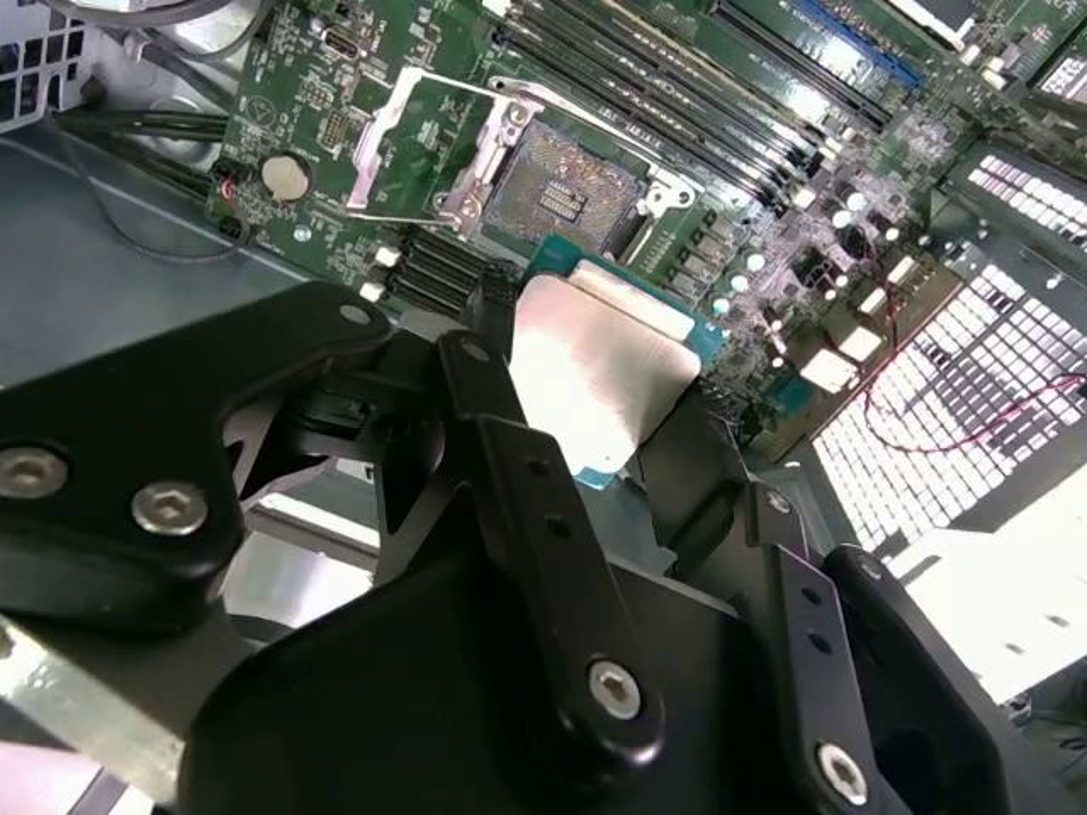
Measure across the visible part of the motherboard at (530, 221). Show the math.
True size: about 32.8 cm
Opposite edges: (216, 221), (929, 221)
Apparent size = 929 - 216 = 713 px
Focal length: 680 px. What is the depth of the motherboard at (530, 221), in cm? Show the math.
Depth = focal length * true size / apparent size = 680 * 32.8 / 713 = 31.3 cm
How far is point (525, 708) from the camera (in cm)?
6.1
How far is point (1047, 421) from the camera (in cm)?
23.0
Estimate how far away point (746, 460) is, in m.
0.361
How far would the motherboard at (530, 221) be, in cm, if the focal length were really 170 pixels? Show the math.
Depth = focal length * true size / apparent size = 170 * 32.8 / 713 = 7.8 cm
